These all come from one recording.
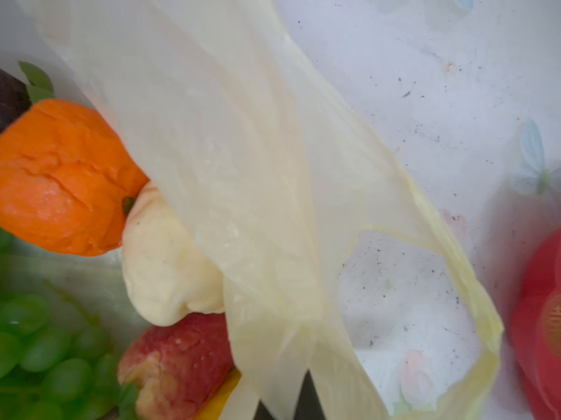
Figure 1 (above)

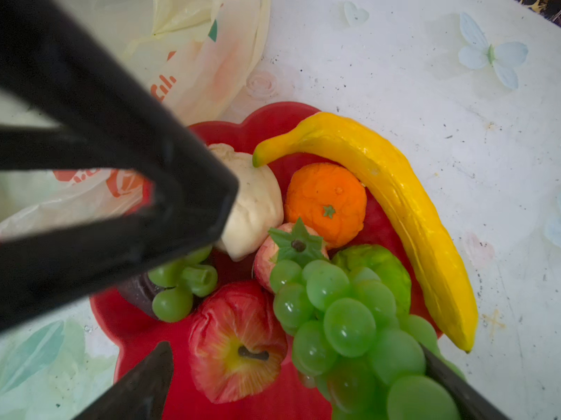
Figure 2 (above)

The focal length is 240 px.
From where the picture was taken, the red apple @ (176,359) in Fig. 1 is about 114 mm away.
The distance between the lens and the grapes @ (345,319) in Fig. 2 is 79 mm.
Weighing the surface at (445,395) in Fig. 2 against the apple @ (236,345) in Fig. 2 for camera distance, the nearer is the surface at (445,395) in Fig. 2.
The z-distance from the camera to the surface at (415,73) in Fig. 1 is 227 mm.
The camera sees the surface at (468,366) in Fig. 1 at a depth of 206 mm.
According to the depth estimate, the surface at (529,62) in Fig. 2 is 315 mm from the camera.
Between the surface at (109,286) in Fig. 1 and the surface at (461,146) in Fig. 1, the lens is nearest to the surface at (109,286) in Fig. 1.
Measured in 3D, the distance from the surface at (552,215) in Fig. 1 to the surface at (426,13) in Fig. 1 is 244 mm.
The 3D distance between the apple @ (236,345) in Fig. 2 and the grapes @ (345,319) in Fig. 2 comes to 83 mm.
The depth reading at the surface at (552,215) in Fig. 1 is 251 mm.
